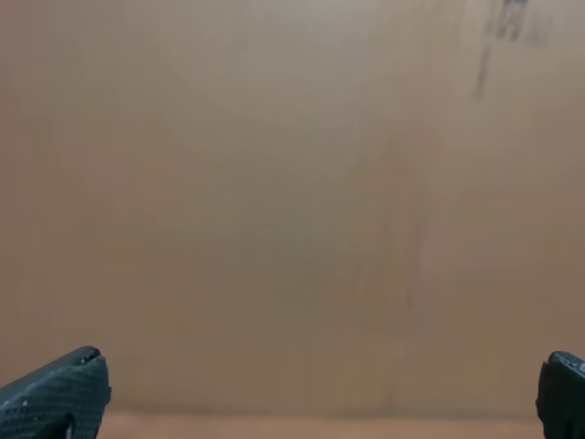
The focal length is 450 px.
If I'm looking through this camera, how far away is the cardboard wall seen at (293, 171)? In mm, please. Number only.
622
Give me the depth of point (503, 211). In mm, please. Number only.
693
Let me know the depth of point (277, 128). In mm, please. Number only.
610
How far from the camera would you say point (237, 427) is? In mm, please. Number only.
619
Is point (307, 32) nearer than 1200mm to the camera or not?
Yes.
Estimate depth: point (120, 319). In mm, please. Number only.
613
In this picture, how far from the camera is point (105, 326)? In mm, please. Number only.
611
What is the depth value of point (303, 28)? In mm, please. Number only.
596
